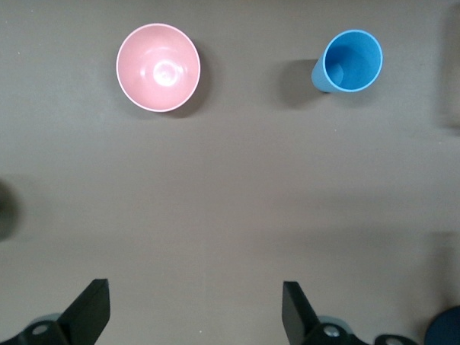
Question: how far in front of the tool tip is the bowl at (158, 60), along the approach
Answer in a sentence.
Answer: The approach-axis offset between the TCP and the bowl at (158, 60) is 36.9 cm.

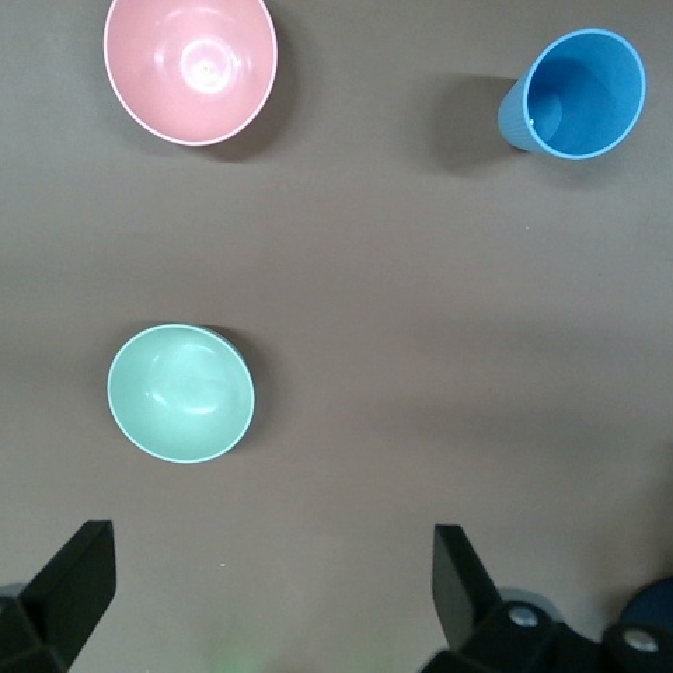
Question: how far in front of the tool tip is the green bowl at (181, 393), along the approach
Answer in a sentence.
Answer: The approach-axis offset between the TCP and the green bowl at (181, 393) is 38.0 cm.

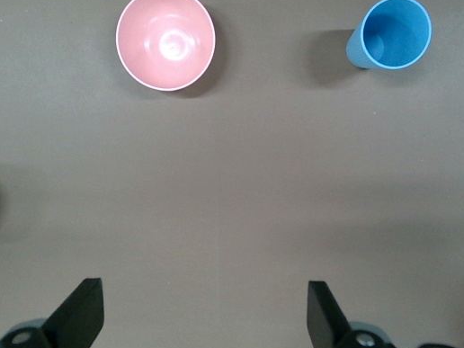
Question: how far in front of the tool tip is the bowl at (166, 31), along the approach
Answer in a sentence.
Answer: The approach-axis offset between the TCP and the bowl at (166, 31) is 36.8 cm.

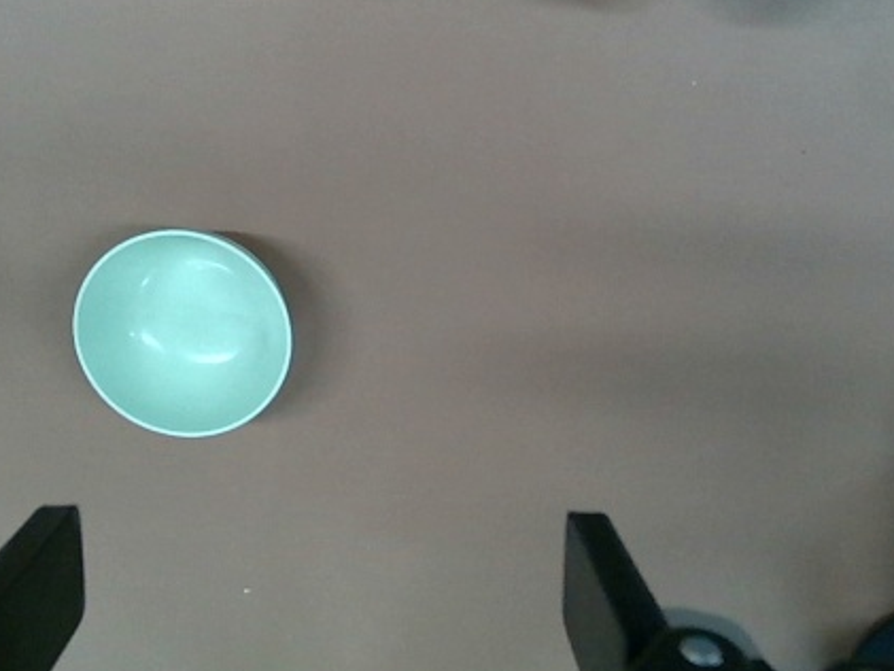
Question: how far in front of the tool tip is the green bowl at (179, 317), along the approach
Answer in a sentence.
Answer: The approach-axis offset between the TCP and the green bowl at (179, 317) is 38.7 cm.

